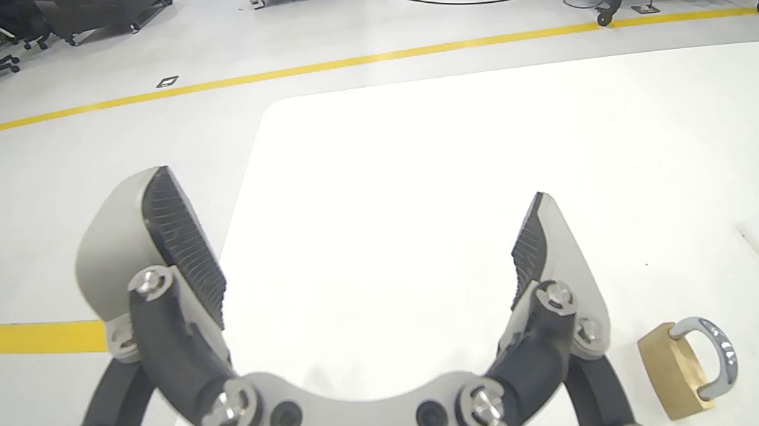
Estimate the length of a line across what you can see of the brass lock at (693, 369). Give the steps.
Physical size ≈ 4.8 cm
Endpoints: (675, 324), (709, 408)
Size in pixels = √((709 - 675)² + (408 - 324)²) = 91 px
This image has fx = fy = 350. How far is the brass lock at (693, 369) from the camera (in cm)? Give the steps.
Distance from the camera = focal length × physical size / size in pixels = 350 × 4.8 / 91 = 18.5 cm
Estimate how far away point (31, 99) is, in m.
2.449
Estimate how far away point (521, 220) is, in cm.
28.5
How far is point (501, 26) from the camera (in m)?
2.004
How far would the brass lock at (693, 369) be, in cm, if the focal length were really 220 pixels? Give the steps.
Distance from the camera = focal length × physical size / size in pixels = 220 × 4.8 / 91 = 11.6 cm
